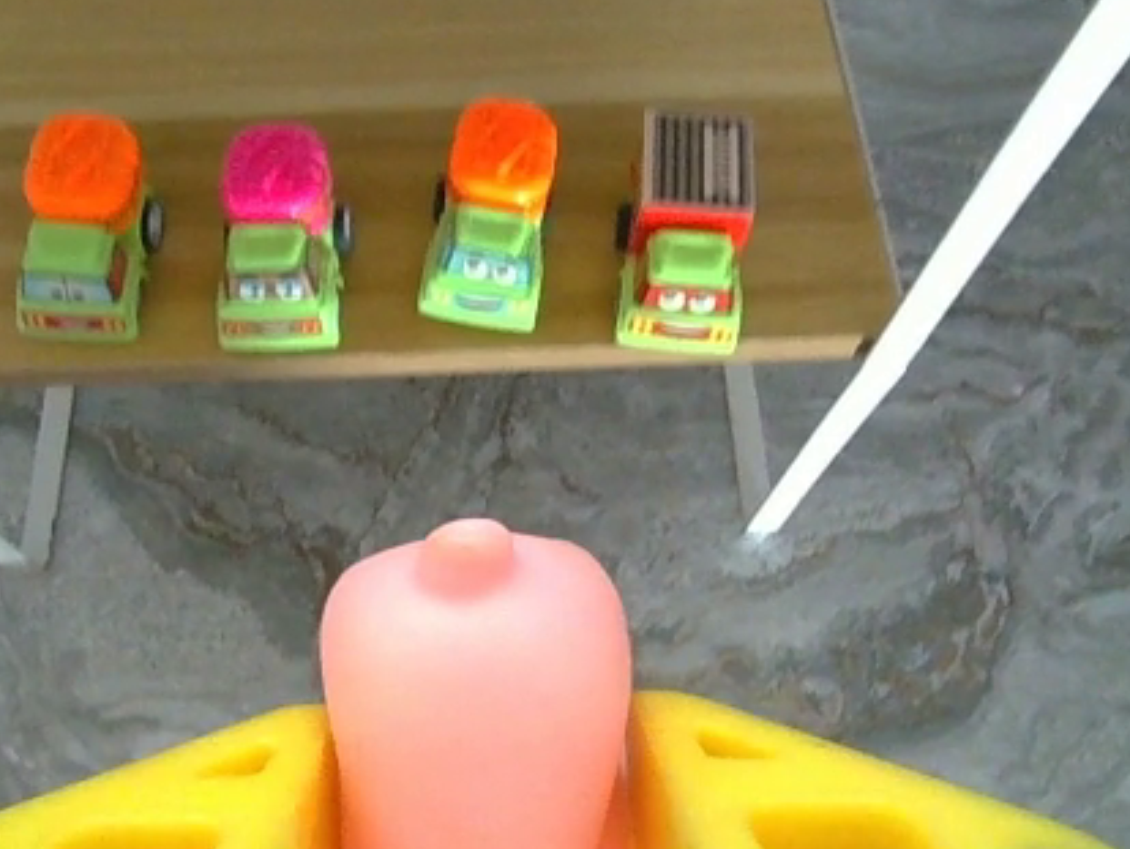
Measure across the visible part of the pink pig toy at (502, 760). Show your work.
Real size ≈ 2.2 cm
Opposite edges: (337, 760), (620, 760)
Size in the image = 620 − 337 = 283 px
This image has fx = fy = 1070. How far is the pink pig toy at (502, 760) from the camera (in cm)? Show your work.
Distance from the camera = focal length × real size ÷ size in the image = 1070 × 2.2 ÷ 283 = 8.3 cm
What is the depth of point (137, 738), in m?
0.383
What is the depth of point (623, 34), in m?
0.316
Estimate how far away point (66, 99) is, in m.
0.309
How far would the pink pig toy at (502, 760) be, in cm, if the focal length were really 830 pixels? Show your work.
Distance from the camera = focal length × real size ÷ size in the image = 830 × 2.2 ÷ 283 = 6.5 cm
